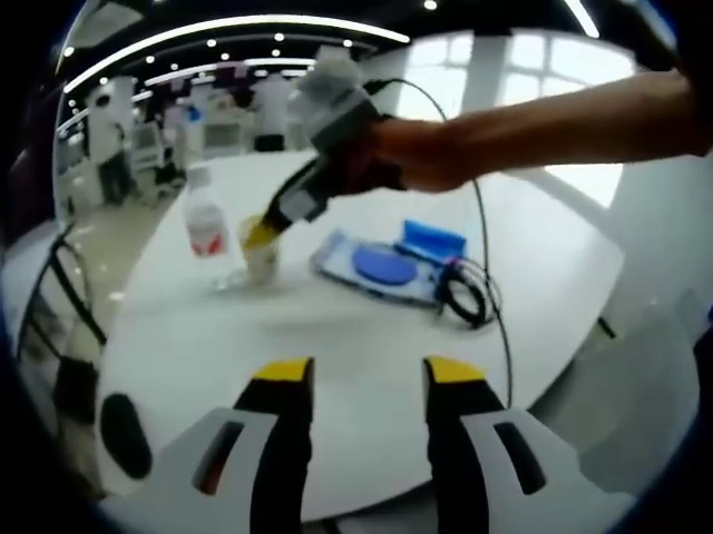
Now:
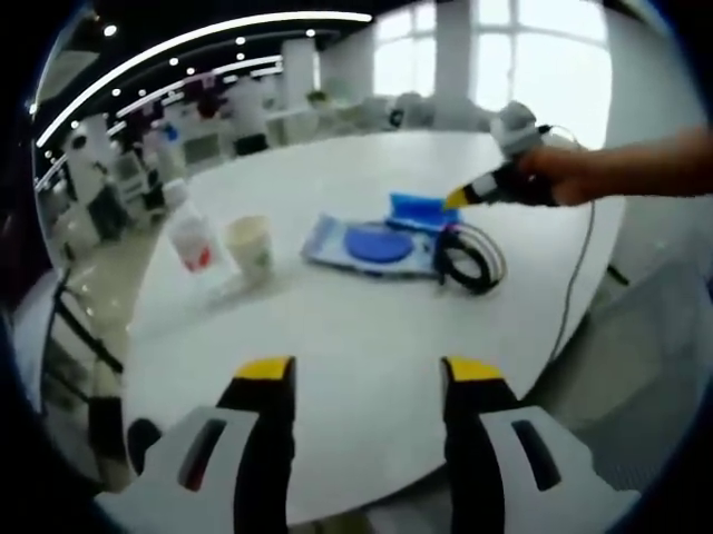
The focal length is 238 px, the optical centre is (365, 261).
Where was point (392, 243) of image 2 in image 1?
[398, 267]
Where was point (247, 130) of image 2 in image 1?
[269, 128]
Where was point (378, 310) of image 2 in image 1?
[376, 329]
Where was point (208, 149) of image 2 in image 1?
[227, 138]
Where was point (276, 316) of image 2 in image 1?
[276, 317]
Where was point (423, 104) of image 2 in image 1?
hidden
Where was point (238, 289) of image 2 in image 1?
[240, 283]
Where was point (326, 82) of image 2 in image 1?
hidden
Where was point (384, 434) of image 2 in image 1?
[367, 448]
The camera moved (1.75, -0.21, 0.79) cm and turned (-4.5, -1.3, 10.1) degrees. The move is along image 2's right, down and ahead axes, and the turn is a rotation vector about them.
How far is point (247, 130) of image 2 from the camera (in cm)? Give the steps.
Match in image 1: (269, 128)
Lens distortion: too large to triangulate
Depth by eye ≈ 210.5 cm
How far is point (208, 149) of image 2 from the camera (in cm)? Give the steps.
Match in image 1: (227, 138)
Lens distortion: too large to triangulate
Depth by eye ≈ 168.7 cm
